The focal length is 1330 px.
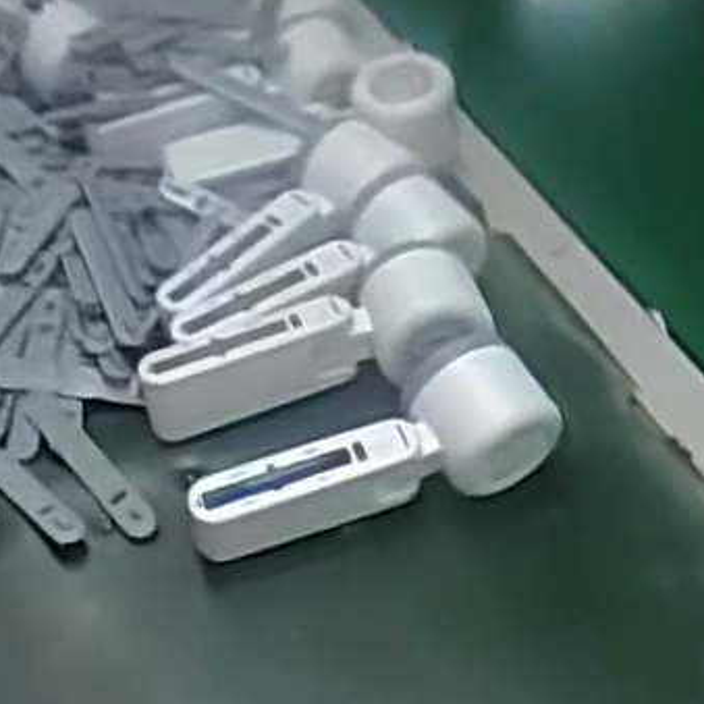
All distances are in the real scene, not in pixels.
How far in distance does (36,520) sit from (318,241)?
7.74 inches

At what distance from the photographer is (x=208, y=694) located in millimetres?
531

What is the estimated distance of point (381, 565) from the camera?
0.579m

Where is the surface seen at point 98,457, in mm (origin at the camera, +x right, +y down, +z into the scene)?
(-117, 49, 613)

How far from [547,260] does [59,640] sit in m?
0.346

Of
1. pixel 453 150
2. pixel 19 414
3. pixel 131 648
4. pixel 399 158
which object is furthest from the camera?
pixel 453 150

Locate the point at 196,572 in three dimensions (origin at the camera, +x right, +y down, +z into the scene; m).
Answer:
(-0.067, 0.095, 0.569)

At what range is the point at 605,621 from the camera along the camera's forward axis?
56.2 cm

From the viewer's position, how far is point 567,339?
0.665 m

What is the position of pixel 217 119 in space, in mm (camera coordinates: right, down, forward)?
(-75, -129, 759)

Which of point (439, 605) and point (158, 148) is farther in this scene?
point (158, 148)

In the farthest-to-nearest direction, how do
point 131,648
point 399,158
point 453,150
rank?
point 453,150, point 399,158, point 131,648

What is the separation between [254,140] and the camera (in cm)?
74.3

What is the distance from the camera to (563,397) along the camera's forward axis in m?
0.612

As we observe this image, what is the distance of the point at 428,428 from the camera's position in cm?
58.0

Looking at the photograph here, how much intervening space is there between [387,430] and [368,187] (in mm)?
163

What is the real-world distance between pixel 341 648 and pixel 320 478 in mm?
73

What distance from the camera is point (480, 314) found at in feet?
2.017

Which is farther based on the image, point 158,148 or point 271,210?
point 158,148

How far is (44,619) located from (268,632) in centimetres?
9.6

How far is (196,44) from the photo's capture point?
79.0cm

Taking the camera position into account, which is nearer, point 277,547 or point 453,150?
point 277,547

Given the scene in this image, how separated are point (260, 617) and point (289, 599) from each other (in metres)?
0.017
